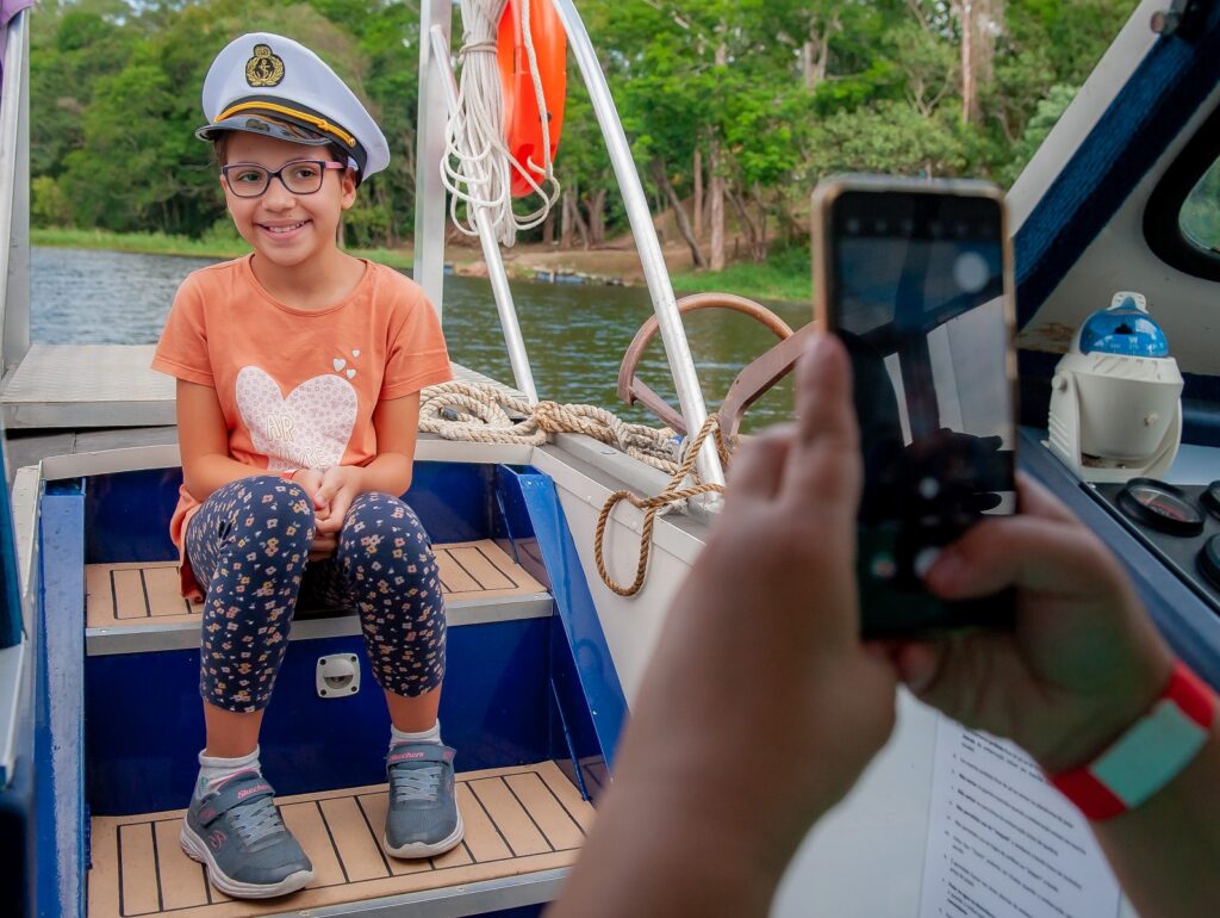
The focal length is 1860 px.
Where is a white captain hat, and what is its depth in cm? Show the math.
Location: (288, 100)
Endpoints: (212, 66), (388, 147)
Size in pixels = sqrt((388 - 212)^2 + (147 - 66)^2) = 194 px
Physical size ≈ 18.7 cm
Distance = focal length * physical size / size in pixels = 1860 * 18.7 / 194 = 179.3 cm
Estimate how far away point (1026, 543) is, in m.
0.832
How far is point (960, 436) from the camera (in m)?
0.841
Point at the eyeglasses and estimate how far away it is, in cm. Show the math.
Location: (286, 173)
Endpoints: (224, 181), (346, 167)
Size in pixels = sqrt((346 - 224)^2 + (181 - 167)^2) = 123 px
Physical size ≈ 11.7 cm
Distance = focal length * physical size / size in pixels = 1860 * 11.7 / 123 = 176.9 cm
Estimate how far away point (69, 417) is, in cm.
212.9
